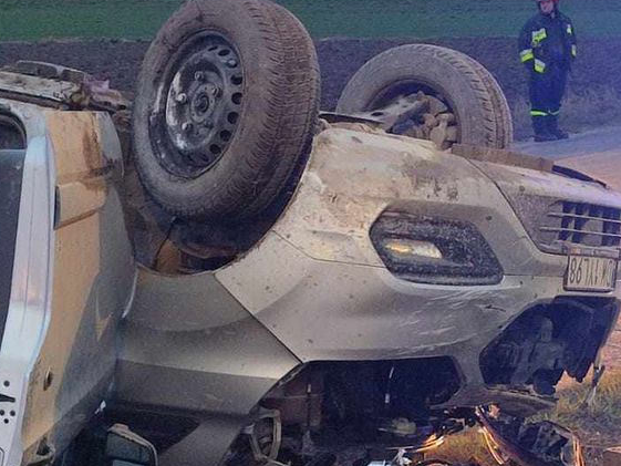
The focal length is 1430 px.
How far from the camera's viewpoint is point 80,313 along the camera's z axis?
386 cm

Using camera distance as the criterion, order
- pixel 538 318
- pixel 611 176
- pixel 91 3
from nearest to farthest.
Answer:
pixel 538 318 < pixel 611 176 < pixel 91 3

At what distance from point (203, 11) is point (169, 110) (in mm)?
326

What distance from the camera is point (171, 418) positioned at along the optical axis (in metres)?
4.42

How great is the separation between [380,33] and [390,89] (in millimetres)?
21072

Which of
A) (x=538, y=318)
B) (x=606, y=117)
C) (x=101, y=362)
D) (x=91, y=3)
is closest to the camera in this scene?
(x=101, y=362)

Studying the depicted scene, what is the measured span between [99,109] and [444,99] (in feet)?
5.23

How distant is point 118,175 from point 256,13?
647 mm

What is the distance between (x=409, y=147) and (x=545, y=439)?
1.30m

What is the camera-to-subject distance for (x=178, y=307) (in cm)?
439

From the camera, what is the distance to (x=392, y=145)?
469cm

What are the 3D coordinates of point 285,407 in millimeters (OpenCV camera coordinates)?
(-80, 551, 4497)

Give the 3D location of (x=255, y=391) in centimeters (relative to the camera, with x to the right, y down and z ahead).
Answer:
(-17, 48, 433)

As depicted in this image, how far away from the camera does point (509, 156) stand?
507 centimetres

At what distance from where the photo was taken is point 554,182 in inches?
199

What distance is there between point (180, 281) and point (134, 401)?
40 cm

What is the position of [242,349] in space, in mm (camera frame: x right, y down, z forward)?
(-206, 353, 4349)

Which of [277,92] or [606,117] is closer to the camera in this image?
[277,92]

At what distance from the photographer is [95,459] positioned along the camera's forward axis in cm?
398

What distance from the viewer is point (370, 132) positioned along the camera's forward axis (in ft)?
15.8

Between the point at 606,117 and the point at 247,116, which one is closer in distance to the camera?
the point at 247,116

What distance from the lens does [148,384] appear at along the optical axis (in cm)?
440
